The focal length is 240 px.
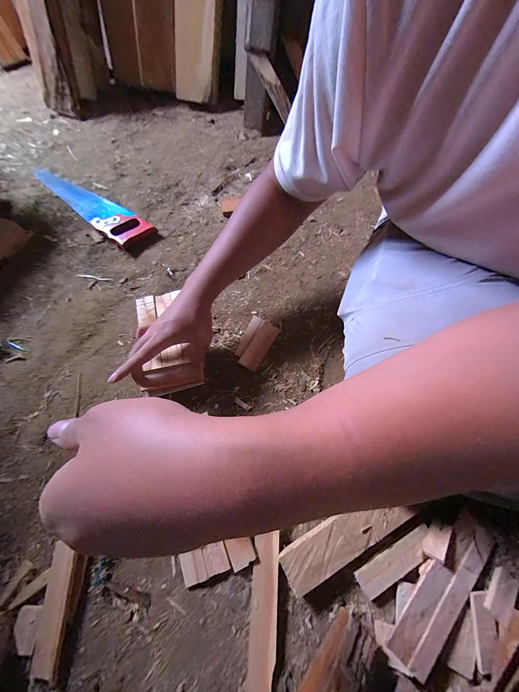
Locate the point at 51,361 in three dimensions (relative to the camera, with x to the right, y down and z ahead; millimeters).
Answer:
(-397, 29, 455)

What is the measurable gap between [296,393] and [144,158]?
2.614ft

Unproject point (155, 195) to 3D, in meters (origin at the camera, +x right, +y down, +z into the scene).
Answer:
(-0.275, -0.399, 0.631)

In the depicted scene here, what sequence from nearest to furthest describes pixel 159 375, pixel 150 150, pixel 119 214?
pixel 159 375 < pixel 119 214 < pixel 150 150

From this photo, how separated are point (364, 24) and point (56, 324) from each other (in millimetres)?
605

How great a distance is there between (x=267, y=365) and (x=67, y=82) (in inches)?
43.44

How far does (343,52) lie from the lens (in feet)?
0.561

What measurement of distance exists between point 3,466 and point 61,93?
3.529 feet

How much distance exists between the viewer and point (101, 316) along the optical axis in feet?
1.611

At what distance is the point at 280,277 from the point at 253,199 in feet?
0.625

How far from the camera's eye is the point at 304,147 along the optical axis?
27.6 cm

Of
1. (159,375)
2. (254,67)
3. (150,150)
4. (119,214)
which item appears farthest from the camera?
(150,150)

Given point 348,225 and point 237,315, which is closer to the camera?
point 237,315

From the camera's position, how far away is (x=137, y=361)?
35.2 centimetres

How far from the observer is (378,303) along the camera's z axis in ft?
0.846

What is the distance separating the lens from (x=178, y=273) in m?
0.530

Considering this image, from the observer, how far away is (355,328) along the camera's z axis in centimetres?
27.3

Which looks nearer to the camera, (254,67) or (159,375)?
(159,375)

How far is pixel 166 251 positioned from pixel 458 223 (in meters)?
0.533

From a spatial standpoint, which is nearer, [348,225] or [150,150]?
[348,225]

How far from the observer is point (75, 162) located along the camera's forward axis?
69.9 centimetres

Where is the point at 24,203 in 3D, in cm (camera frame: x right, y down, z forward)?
(-62.5, -37.9, 63.3)

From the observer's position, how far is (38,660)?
300mm
